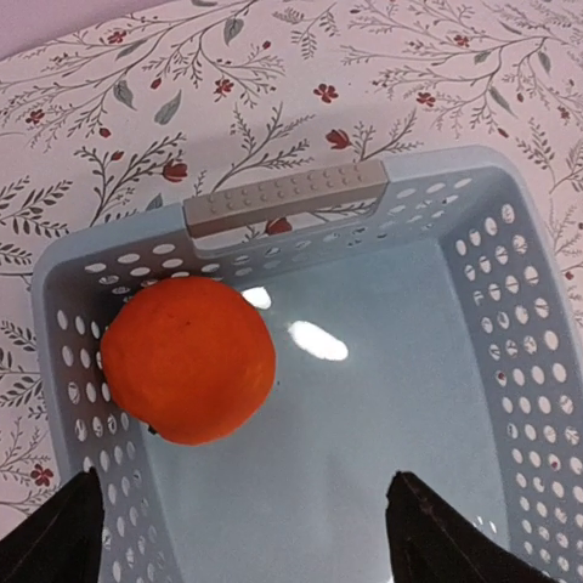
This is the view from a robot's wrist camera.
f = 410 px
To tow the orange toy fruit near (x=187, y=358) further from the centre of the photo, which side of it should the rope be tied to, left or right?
left
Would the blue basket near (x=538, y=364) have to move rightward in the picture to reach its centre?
no
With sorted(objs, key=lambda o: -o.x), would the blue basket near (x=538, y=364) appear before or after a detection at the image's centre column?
before
